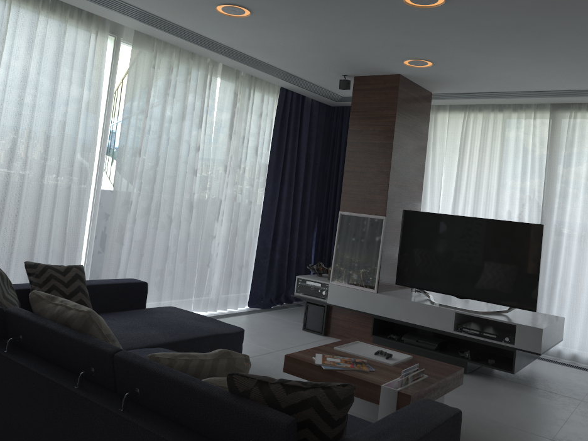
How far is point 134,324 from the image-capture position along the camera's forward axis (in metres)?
3.67

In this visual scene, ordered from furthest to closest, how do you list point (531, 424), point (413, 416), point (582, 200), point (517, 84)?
point (582, 200) → point (517, 84) → point (531, 424) → point (413, 416)

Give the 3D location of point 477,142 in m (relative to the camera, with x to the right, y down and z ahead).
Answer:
(2.08, -0.88, 6.23)

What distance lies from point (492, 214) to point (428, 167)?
35.7 inches

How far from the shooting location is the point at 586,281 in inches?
218

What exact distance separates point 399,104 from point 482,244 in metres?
1.48

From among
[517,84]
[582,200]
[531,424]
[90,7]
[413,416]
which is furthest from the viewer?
[582,200]

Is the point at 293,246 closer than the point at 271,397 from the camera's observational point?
No

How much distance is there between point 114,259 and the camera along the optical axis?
481cm

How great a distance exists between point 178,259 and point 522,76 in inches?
141

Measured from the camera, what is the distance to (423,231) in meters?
5.10

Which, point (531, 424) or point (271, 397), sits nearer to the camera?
point (271, 397)

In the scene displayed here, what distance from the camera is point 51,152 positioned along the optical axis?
4307mm

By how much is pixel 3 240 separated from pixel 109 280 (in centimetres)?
82

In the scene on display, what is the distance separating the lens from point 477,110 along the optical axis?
6202 mm

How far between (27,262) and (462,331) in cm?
334

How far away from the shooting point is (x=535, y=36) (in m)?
3.70

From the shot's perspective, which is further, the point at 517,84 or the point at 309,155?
the point at 309,155

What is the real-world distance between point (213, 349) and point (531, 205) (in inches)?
148

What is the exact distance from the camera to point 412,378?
10.2ft

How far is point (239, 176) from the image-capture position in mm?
6014

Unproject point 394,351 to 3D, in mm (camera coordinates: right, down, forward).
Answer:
(651, 846, 3711)

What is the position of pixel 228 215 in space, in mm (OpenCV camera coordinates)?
(-691, -59, 5908)
